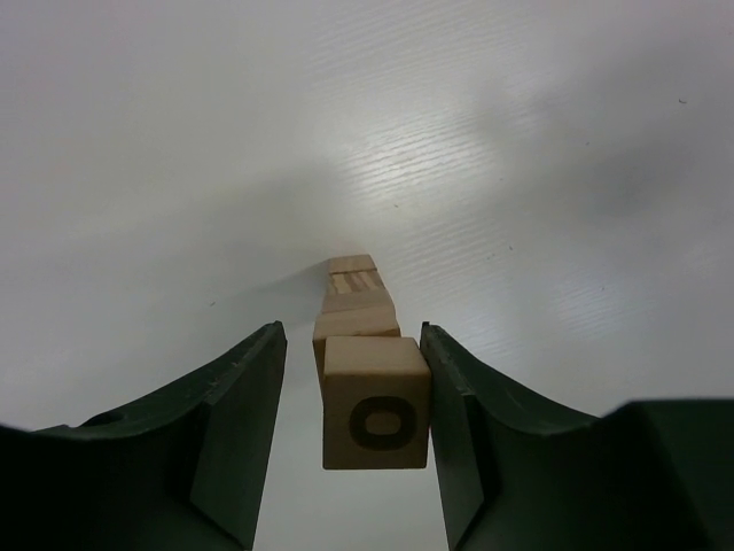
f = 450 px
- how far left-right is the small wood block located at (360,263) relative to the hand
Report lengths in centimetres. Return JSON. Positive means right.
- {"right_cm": 0.1}
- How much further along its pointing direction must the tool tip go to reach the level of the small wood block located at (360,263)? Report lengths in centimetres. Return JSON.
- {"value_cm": 11.0}
